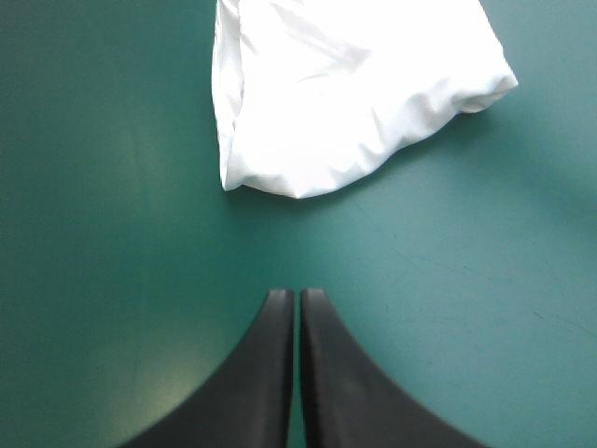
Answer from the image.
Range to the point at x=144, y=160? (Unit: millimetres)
around 446 millimetres
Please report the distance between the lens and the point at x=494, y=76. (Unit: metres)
around 0.40 metres
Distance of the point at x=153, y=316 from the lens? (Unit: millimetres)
around 399 millimetres
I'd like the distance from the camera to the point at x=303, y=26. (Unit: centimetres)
around 46 centimetres
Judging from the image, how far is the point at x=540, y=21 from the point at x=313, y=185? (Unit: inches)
around 10 inches
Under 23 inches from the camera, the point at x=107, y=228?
yes
